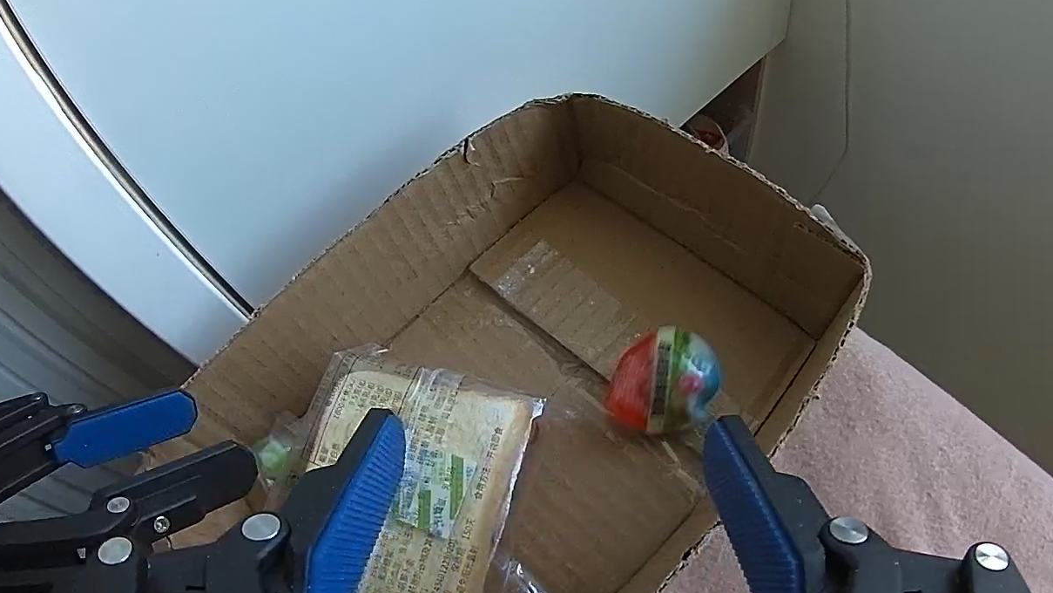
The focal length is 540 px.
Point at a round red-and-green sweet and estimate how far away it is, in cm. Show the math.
Location: (664, 383)
Edges: (645, 435), (686, 330)
Size in pixels = sqrt((686 - 645)^2 + (435 - 330)^2) = 113 px
Physical size ≈ 4.3 cm
Depth = focal length * physical size / size in pixels = 540 * 4.3 / 113 = 20.5 cm
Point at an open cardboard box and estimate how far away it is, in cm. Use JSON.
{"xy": [381, 274], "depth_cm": 22.8}
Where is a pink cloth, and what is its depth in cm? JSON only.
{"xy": [939, 431], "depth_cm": 18.7}
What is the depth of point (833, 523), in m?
0.072
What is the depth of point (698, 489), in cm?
19.2
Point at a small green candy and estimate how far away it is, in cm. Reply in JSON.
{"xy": [277, 453], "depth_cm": 21.0}
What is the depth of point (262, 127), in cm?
20.5
